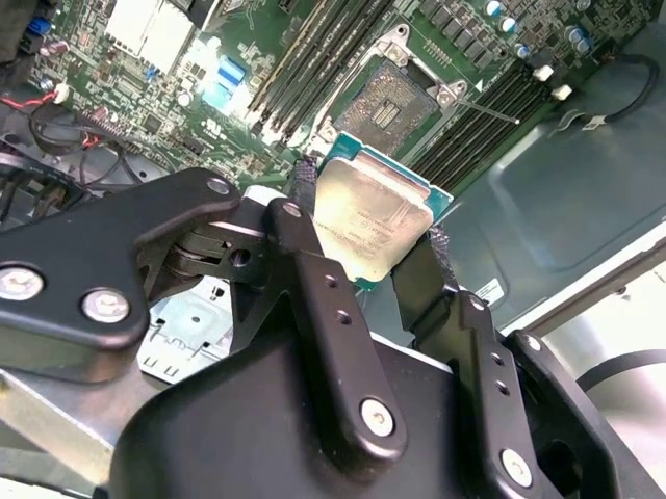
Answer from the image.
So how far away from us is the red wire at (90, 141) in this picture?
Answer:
approximately 30.9 centimeters
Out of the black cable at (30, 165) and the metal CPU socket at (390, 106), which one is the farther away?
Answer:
the metal CPU socket
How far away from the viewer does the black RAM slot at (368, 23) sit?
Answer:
approximately 26.3 centimeters
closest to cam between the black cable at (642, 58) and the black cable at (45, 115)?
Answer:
the black cable at (642, 58)
